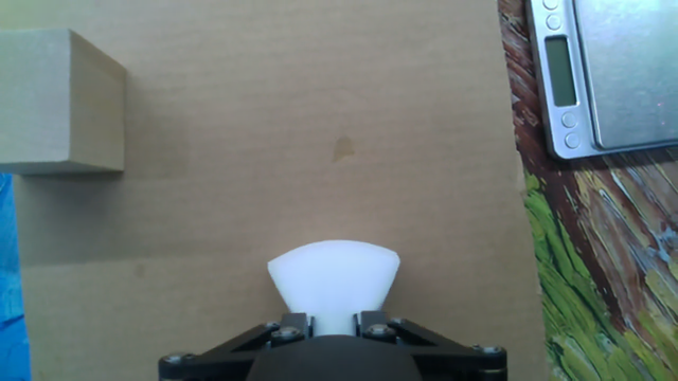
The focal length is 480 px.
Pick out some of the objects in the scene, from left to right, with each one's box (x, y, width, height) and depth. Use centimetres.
cardboard box: [0, 0, 546, 381]; 27.4 cm
cardboard box: [0, 29, 125, 146]; 20.8 cm
silver digital scale: [528, 0, 150, 160]; 28.7 cm

